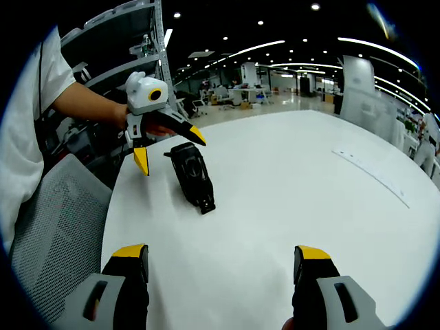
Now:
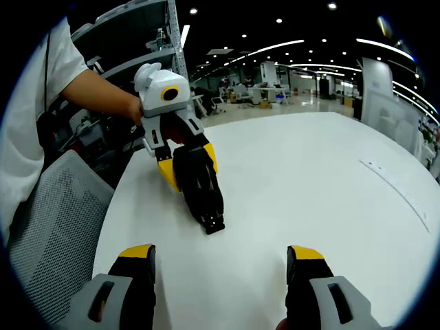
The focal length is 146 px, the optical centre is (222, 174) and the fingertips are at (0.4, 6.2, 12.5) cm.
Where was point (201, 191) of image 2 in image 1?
[194, 180]
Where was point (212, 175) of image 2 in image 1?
[203, 166]
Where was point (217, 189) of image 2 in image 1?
[207, 177]
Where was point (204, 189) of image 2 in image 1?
[198, 177]
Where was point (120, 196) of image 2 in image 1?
[119, 196]
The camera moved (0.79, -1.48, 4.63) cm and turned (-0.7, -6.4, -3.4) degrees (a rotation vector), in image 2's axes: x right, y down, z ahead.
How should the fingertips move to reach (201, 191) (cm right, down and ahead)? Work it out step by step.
In image 1: (194, 180)
Lens distortion: small
Without the rotation = (194, 180) rotated by (0.7, 6.4, 3.4) degrees = (210, 177)
Shift in y = 177 - 191 = -14 px
Pixels from centre = 177 - 174 = 3 px
Depth = (focal length * move down - pixels from centre * move ahead) / shift = (146 * (-1.48) - 3 * 4.63) / (-14) = (-216.08 - 13.89) / (-14) = -229.97 / (-14) = 16.4 cm
Right of the camera = (x - centre x) * depth / focal length = (201 - 222) * 16.4 / 146 = -2.4 cm
Down from the camera = (y - centre y) * depth / focal length = (191 - 174) * 16.4 / 146 = 1.9 cm
Offset = (right, down, depth) - fingertips = (-2.4, 1.9, 16.4) - (0.4, 6.2, 12.5) = (-2.8, -4.3, 3.9) cm
Between the fingers? no
